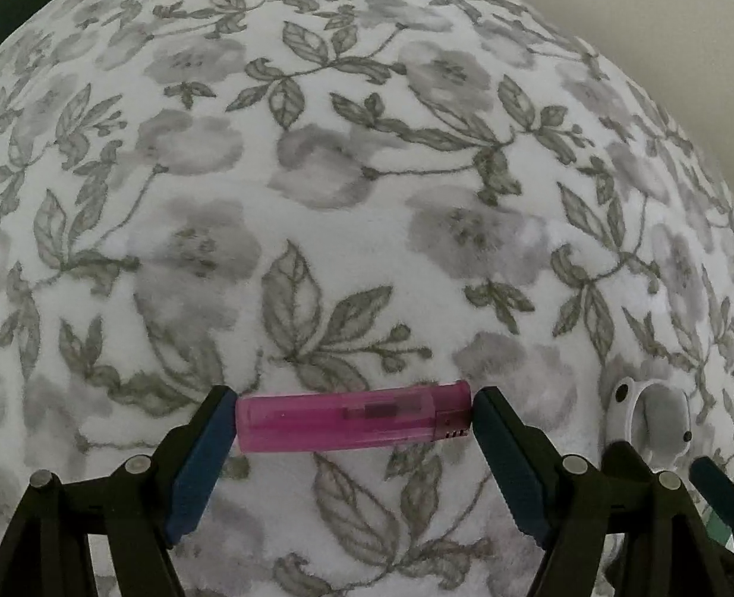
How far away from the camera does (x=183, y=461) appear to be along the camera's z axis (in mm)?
72

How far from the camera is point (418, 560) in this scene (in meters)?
0.13

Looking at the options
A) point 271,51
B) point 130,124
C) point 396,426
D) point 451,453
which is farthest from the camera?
point 271,51

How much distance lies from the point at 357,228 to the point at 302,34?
0.15 metres

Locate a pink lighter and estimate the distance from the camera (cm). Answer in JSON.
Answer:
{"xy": [355, 419], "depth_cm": 10.9}

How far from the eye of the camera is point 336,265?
15.5cm

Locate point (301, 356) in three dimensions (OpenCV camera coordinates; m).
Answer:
(-0.026, 0.023, 0.144)

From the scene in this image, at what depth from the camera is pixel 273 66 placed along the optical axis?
7.28 inches

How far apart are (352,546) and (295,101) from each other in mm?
220

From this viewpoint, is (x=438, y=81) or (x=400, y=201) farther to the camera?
(x=438, y=81)

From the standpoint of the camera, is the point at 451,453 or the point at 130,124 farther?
the point at 130,124

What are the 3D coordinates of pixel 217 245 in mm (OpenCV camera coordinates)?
(-66, -23, 151)

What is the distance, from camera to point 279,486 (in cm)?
12.9

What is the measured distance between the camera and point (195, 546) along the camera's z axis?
0.12 metres

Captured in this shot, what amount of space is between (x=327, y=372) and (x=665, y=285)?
0.22 meters

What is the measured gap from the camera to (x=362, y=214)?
0.531 feet

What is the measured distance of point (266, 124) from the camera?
6.75 inches

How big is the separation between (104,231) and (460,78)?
226mm
